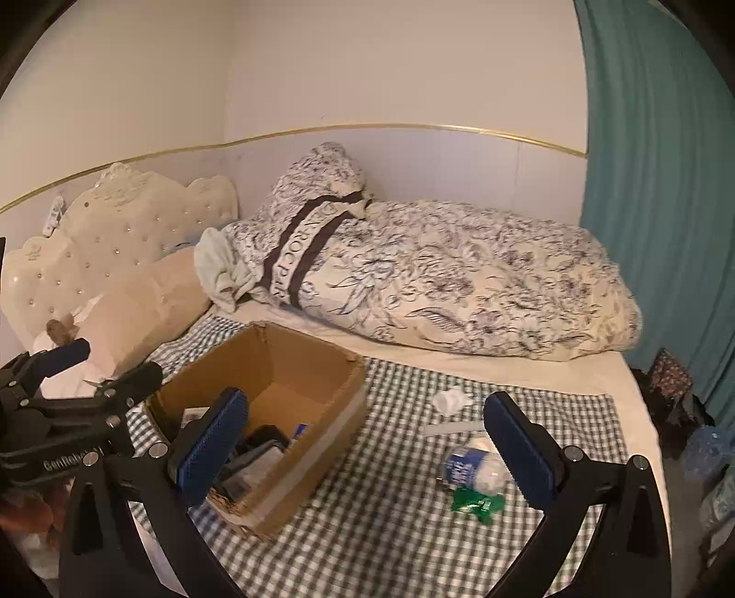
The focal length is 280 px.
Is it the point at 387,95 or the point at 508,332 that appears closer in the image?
the point at 508,332

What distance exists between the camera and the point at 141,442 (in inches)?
14.37

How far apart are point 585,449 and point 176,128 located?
2.164m

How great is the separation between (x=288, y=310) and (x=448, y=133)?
1.009m

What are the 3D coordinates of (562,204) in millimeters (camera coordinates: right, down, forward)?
(867, -463, 982)

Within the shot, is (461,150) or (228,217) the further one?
(228,217)

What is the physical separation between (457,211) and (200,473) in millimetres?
882

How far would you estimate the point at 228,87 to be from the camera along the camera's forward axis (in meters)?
1.296

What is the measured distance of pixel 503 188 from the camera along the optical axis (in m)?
1.071

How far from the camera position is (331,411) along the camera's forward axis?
12.94 inches

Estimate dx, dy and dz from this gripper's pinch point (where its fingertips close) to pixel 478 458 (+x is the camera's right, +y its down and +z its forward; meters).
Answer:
(0.151, 0.168, 0.200)

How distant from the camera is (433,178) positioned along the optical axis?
117.5cm

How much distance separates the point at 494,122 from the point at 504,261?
0.728 m

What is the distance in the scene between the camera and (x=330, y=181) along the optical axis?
90.0 cm

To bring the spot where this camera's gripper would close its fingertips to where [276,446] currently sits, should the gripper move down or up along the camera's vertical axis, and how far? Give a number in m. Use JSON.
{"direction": "down", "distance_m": 0.153}

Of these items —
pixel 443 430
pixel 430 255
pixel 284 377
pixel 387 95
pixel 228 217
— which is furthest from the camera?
pixel 228 217

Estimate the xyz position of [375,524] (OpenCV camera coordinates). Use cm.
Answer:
(1.2, 29.4, 30.7)

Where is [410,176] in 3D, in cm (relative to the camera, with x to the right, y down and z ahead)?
(20.4, -61.7, 121.2)

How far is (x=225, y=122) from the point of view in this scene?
1.431 metres

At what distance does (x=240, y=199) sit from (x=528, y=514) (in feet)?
6.662

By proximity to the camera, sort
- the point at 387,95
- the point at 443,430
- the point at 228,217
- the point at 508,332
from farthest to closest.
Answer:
the point at 228,217 > the point at 387,95 > the point at 508,332 > the point at 443,430

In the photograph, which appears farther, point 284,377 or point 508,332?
point 508,332

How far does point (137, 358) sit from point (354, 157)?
1.252 metres

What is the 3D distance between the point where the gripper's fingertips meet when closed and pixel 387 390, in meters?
0.433

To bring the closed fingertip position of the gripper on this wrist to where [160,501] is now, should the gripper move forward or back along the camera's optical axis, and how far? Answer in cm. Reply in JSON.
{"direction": "back", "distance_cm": 8.5}

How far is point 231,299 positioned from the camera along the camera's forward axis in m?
0.803

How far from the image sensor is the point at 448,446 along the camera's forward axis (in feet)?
1.393
